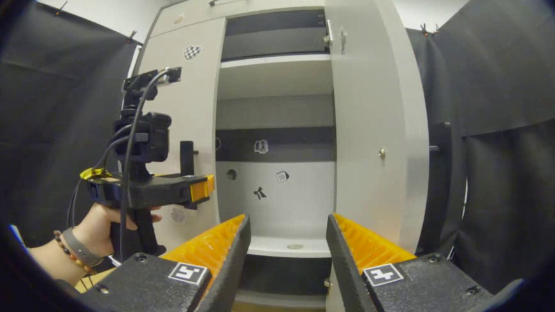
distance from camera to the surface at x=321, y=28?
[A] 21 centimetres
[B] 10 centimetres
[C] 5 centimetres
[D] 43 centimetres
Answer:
[D] 43 centimetres
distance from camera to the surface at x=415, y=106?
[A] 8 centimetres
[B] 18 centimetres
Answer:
[A] 8 centimetres
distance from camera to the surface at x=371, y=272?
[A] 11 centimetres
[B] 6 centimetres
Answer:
[B] 6 centimetres
